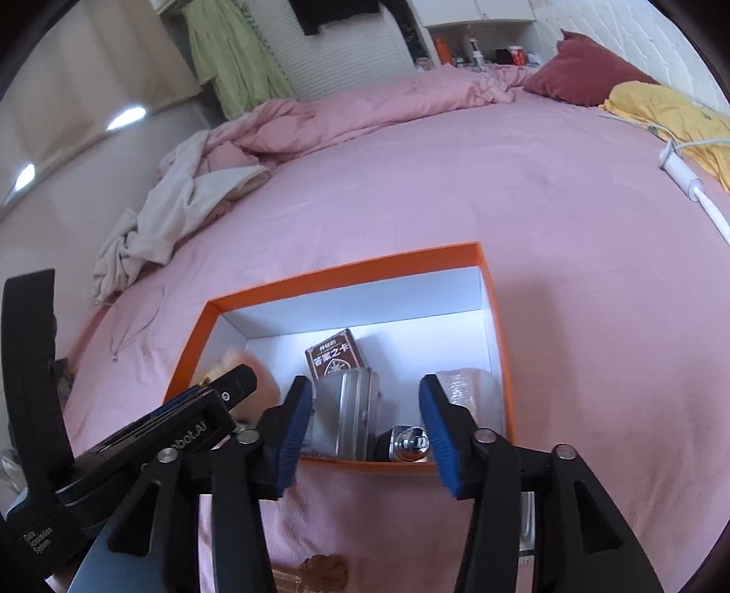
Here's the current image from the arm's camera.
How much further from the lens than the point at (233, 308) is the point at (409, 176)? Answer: by 170 mm
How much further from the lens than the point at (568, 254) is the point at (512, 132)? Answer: by 219 mm
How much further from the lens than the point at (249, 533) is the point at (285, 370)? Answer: by 195 mm
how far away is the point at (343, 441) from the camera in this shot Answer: Estimated at 125 mm.
